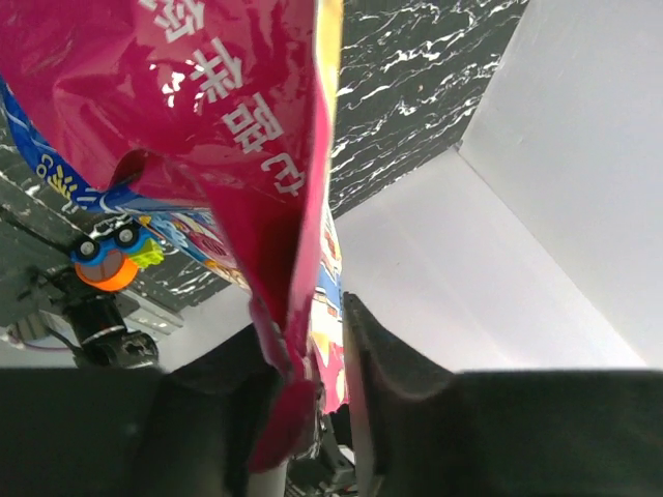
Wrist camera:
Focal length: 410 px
Prompt: Of the bag @ (238, 124) and the spot at (28, 375), which has the smaller depth? Return JSON.
Response: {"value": "spot at (28, 375)"}

Prompt: At what distance from the camera does the spot at (592, 115) appear? I need it in inches. A rough figure will do. Return JSON.
Response: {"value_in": 25}

Prompt: Report the point-to-point distance between the spot at (42, 149) and the bag @ (238, 124). I need it in inches. A rough figure will do. Return JSON.
Response: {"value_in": 3}

Prompt: is the spot at (42, 149) closer than 3.6 inches to the camera
Return JSON.
Response: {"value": false}

